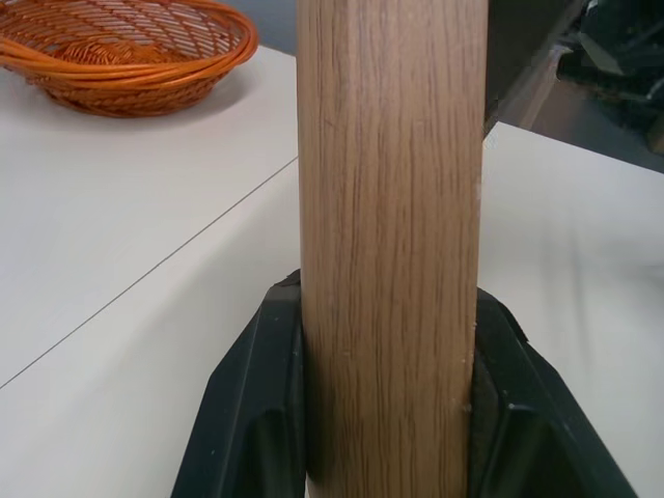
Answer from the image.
Operator: Can you tell if the surface at (458, 433) is more than 13 cm away from the camera? Write 1 for yes and 0 for no.
Robot: 0
Operator: Can you tell if the surface at (390, 94) is more than 3 cm away from the camera? Write 1 for yes and 0 for no.
Robot: 1
Operator: Can you tell if the surface at (260, 324) is more than 4 cm away from the camera? Write 1 for yes and 0 for no.
Robot: 1
Operator: Can you tell if the surface at (481, 330) is more than 11 cm away from the camera? Write 1 for yes and 0 for no.
Robot: 0
Operator: Can you tell if the surface at (461, 394) is more than 3 cm away from the camera? Write 1 for yes and 0 for no.
Robot: 1
